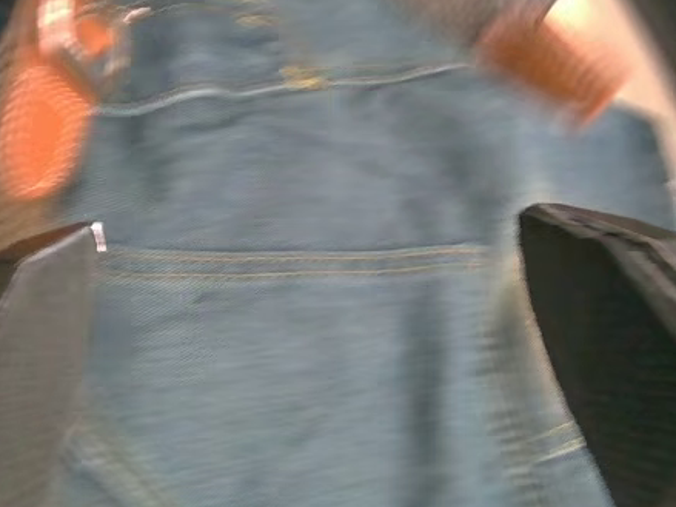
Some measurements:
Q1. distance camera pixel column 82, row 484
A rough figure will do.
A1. The depth is 7 inches.

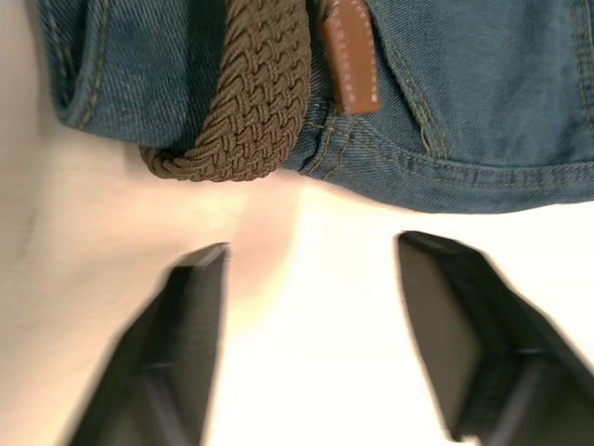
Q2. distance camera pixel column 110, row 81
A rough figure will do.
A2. The depth is 4 inches.

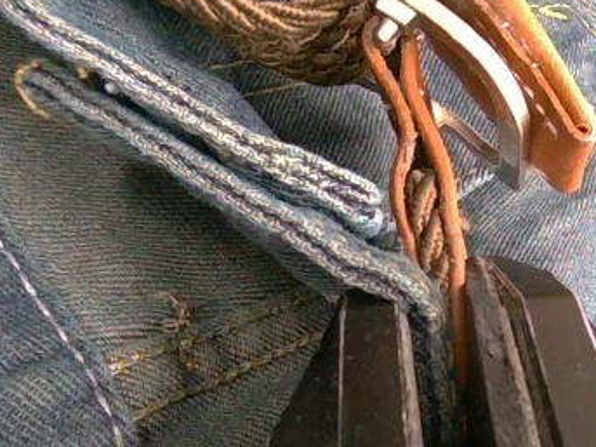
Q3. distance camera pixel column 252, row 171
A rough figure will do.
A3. The depth is 3 inches.

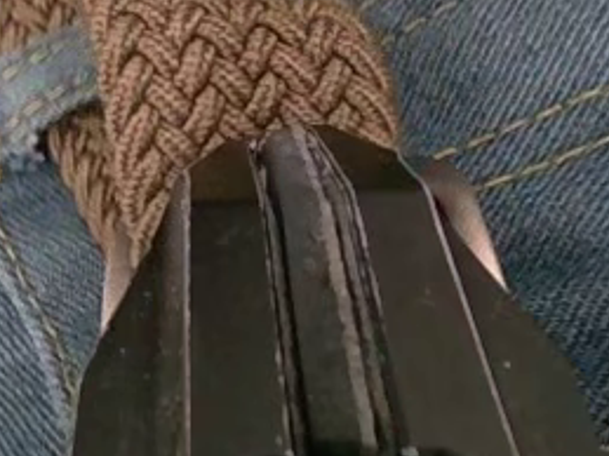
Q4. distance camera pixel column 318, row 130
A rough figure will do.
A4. The depth is 3 inches.

